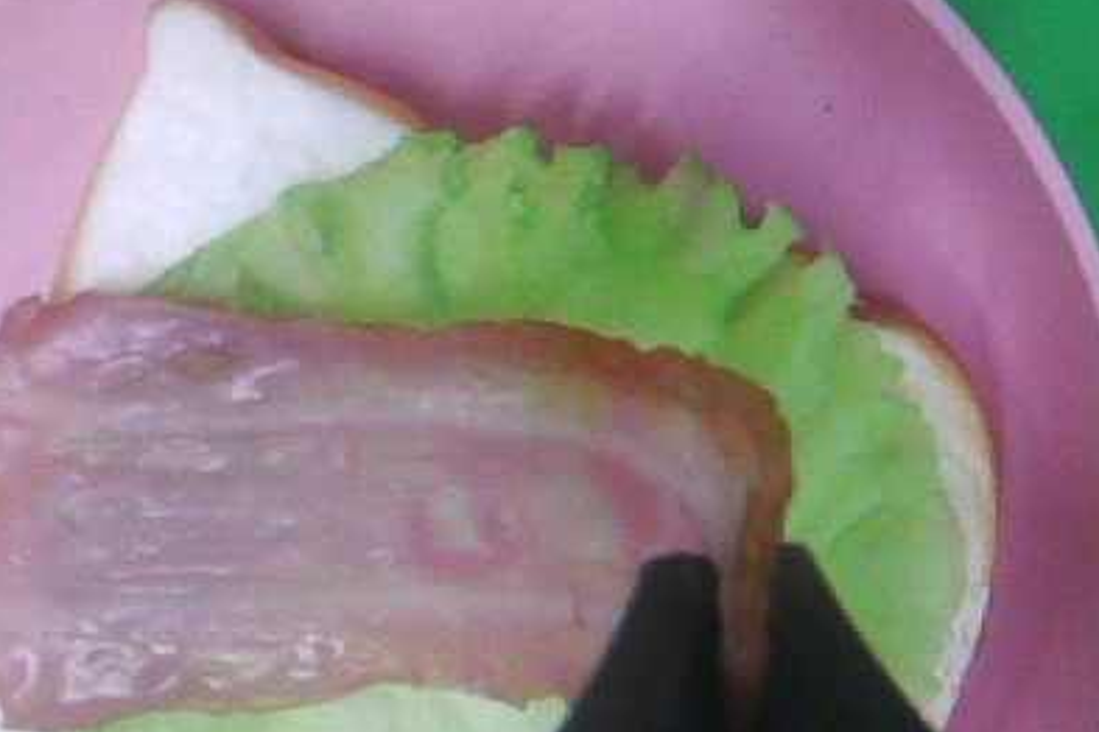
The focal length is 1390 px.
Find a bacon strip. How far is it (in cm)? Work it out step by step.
Location: (194, 507)
Edge pixels: (337, 690), (360, 328)
Size in pixels = sqrt((360 - 337)^2 + (690 - 328)^2) = 363 px
Physical size ≈ 3.8 cm
Depth = focal length * physical size / size in pixels = 1390 * 3.8 / 363 = 14.6 cm
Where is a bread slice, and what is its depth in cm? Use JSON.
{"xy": [227, 124], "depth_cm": 16.4}
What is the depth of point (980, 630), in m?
0.200
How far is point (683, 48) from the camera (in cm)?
18.9
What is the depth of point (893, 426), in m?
0.184
